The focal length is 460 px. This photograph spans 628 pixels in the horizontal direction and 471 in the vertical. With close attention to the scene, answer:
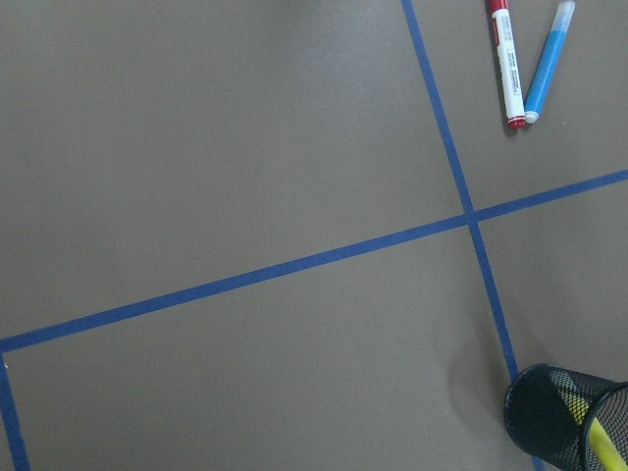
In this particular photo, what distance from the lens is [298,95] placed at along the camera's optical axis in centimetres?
39.6

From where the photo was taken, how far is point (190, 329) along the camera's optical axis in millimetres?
362

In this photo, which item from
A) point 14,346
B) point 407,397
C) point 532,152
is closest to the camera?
point 14,346

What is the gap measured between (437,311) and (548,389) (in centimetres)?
10.9

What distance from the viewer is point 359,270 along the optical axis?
39.3 centimetres

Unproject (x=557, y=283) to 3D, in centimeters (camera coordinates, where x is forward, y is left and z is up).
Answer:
(43.1, -23.1, -4.3)

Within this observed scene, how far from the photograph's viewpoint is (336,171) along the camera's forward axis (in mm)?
396

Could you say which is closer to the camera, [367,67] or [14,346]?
[14,346]

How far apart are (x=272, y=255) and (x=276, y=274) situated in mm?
16

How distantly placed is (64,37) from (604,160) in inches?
19.87

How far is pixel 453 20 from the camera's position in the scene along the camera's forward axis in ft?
1.42

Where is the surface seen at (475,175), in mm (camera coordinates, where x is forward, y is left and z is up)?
(423, -150, 58)

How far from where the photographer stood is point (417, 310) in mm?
401

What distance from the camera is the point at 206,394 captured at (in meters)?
0.36

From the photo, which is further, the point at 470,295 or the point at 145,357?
the point at 470,295

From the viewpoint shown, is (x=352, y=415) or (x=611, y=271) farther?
(x=611, y=271)

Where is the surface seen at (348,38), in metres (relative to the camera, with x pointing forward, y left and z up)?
(0.410, -0.031, 0.179)

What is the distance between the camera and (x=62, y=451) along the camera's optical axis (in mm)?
337

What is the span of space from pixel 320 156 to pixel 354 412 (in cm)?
21.9

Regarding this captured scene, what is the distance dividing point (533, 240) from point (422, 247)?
0.370 ft

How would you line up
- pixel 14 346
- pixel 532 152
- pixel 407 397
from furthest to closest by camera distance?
1. pixel 532 152
2. pixel 407 397
3. pixel 14 346

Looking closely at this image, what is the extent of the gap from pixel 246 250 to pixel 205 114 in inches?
4.66

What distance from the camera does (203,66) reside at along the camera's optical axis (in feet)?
1.25
